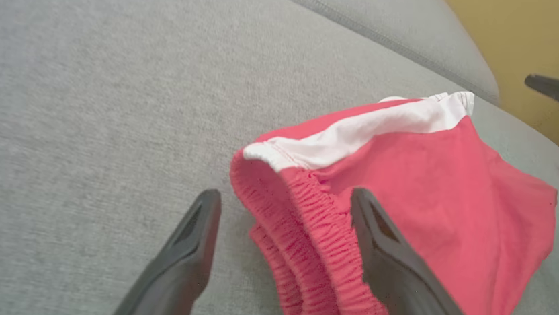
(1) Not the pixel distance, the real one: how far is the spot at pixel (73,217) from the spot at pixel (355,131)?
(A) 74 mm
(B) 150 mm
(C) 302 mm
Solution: (B) 150 mm
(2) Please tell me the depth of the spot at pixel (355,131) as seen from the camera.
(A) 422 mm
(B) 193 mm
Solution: (B) 193 mm
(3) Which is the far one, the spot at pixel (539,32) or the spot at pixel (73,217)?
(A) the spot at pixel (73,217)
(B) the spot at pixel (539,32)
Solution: (B) the spot at pixel (539,32)
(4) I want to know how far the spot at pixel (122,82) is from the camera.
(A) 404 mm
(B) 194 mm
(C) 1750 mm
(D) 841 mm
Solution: (B) 194 mm
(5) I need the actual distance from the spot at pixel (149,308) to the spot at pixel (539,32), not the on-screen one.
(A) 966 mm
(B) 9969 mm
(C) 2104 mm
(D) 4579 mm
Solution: (A) 966 mm
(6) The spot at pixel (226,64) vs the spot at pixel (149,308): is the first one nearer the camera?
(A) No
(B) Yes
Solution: (A) No
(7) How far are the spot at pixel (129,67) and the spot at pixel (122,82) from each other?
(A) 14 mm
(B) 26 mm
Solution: (A) 14 mm
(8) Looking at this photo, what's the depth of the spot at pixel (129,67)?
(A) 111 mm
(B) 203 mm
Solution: (B) 203 mm
